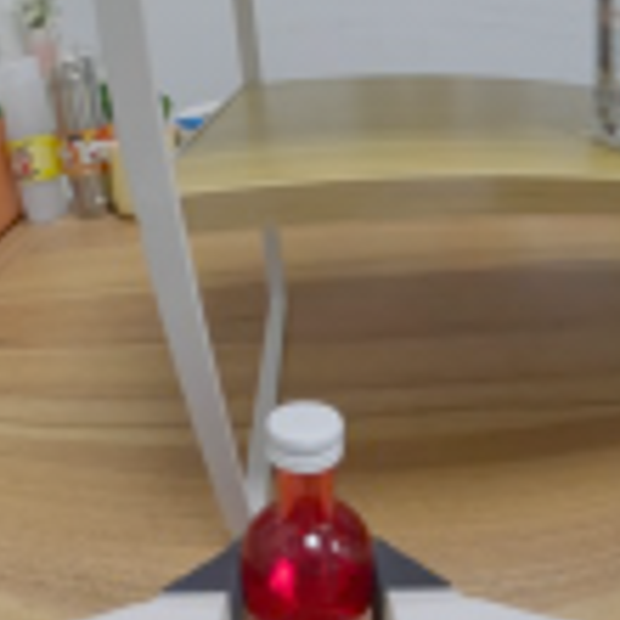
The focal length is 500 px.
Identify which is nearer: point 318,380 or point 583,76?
point 318,380

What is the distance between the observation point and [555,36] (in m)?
1.599

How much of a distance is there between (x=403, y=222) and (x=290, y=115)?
309 mm

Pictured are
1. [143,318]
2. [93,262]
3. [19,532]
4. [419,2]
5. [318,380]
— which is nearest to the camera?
[19,532]

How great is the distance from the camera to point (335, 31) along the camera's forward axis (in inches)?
64.81

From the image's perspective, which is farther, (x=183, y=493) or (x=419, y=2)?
(x=419, y=2)

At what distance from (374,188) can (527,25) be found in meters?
2.037

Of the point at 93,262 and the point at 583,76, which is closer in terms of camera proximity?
the point at 93,262

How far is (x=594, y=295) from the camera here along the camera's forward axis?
0.340 m

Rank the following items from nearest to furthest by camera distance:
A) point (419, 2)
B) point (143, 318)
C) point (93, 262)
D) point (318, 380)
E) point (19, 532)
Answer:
point (19, 532) → point (318, 380) → point (143, 318) → point (93, 262) → point (419, 2)

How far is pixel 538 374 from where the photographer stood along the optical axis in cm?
27.5

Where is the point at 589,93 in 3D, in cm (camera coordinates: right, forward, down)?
(16.3, 23.1, -12.5)

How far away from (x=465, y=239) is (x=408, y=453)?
25.6cm

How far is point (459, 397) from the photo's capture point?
268mm

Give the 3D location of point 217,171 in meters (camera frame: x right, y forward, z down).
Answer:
(-0.024, 0.123, -0.036)

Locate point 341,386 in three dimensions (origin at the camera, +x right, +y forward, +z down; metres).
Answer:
(0.018, 0.285, 0.044)

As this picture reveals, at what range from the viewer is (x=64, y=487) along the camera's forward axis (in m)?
0.226

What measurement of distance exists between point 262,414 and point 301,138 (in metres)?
0.162

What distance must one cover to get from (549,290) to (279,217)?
307 millimetres

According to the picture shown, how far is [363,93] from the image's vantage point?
216mm

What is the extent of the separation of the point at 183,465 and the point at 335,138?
7.06 inches

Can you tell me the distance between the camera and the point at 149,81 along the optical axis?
3.71 inches

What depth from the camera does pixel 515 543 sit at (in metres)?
0.185
